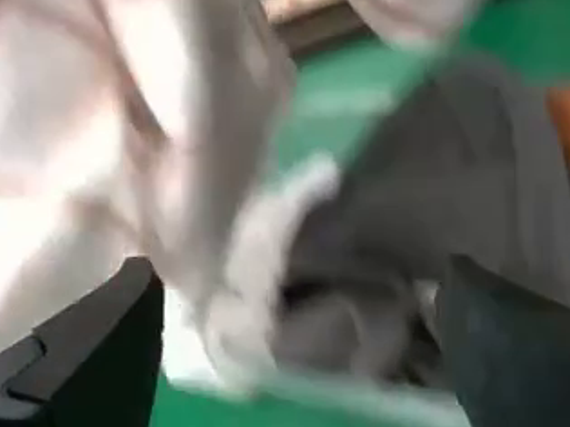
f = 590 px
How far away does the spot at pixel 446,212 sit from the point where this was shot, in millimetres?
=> 310 millimetres from the camera.
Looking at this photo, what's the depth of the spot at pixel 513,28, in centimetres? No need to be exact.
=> I'd estimate 61 centimetres.
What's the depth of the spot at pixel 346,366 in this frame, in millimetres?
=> Looks like 294 millimetres.
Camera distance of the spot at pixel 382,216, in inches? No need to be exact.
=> Roughly 13 inches.
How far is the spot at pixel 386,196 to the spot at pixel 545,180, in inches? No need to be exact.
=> Just about 3 inches.
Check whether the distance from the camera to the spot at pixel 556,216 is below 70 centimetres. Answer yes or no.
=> Yes
